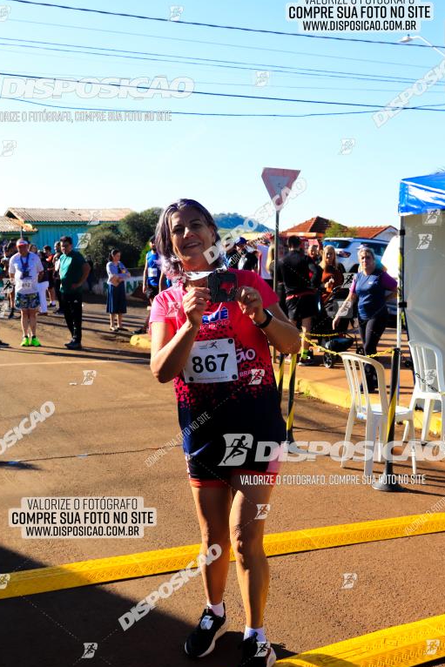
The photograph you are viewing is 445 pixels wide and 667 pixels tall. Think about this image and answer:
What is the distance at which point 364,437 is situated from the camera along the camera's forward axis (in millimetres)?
7767

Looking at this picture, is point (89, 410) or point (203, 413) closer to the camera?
point (203, 413)

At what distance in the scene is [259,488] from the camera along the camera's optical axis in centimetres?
320

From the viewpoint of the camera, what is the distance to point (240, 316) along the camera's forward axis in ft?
10.6

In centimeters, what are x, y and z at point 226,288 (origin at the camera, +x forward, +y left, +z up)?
(305, -2, 19)

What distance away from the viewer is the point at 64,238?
45.6ft

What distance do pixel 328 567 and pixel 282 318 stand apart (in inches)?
76.0

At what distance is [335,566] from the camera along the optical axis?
446 cm

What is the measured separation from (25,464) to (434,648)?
4.18 meters

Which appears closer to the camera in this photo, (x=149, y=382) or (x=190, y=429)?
(x=190, y=429)

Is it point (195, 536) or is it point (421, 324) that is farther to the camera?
point (421, 324)

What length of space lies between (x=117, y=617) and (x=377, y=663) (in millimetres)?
1363

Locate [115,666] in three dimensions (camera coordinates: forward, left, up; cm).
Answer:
(339, 51, -157)

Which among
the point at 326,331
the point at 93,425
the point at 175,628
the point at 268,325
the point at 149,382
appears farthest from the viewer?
the point at 326,331

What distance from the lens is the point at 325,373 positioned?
35.3 feet

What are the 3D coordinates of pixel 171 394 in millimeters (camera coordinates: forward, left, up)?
(9657, 679, -825)

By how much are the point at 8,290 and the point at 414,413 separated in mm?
14223

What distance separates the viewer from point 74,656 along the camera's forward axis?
347cm

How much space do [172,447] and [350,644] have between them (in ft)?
12.3

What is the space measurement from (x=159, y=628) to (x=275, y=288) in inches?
293

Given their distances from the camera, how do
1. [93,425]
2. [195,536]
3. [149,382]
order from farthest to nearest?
[149,382]
[93,425]
[195,536]

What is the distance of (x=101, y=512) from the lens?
540 cm

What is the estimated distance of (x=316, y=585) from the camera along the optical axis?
4.20m
